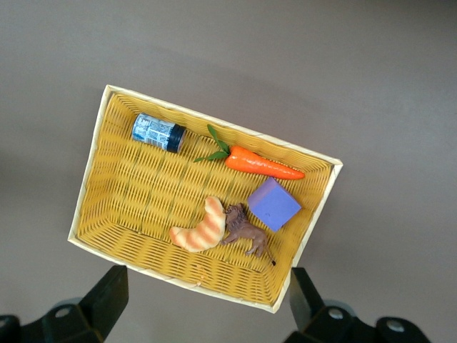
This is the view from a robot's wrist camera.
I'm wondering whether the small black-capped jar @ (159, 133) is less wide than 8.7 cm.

yes

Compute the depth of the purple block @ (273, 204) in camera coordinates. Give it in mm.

Estimated at 448 mm.

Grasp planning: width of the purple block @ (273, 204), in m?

My estimate is 0.076 m.

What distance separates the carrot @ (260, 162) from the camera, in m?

I'd estimate 0.469 m.

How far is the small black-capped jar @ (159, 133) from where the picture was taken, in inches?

The small black-capped jar @ (159, 133) sits about 17.6 in away.

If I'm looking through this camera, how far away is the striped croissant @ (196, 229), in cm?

Around 50.3 cm.

